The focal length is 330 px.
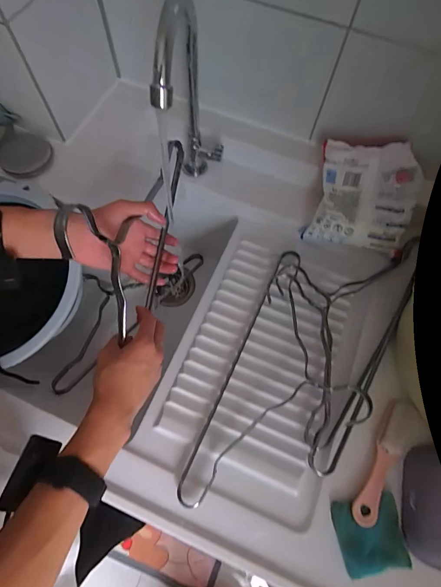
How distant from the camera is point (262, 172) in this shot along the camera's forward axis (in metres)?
0.603

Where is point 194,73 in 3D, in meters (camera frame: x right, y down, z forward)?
(-0.039, -0.325, 0.487)

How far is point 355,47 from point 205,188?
30.0cm

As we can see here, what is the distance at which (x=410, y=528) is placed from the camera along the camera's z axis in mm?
403

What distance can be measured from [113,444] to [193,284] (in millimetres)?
459

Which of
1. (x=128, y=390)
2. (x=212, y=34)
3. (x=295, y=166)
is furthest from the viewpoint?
(x=295, y=166)

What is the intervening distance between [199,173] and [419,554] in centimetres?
64.3

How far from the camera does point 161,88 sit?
32.6 centimetres

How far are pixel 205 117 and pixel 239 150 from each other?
0.083m

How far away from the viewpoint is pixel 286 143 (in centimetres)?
58.1

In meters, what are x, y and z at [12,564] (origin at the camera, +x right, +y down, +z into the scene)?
(-0.166, 0.216, 0.263)

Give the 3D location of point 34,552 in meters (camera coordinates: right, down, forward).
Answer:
(-0.153, 0.213, 0.271)

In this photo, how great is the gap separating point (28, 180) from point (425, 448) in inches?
27.58

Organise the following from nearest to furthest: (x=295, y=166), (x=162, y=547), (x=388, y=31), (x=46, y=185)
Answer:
(x=388, y=31) < (x=46, y=185) < (x=295, y=166) < (x=162, y=547)

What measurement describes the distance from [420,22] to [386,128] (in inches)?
5.30

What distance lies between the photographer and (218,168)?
0.606 meters

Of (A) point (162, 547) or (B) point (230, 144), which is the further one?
(A) point (162, 547)

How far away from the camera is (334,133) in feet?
1.805

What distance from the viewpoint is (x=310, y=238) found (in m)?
0.564

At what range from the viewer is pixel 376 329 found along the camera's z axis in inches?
19.97

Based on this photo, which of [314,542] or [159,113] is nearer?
[314,542]

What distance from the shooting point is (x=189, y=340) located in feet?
1.675

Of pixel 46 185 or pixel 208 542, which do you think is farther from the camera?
pixel 46 185
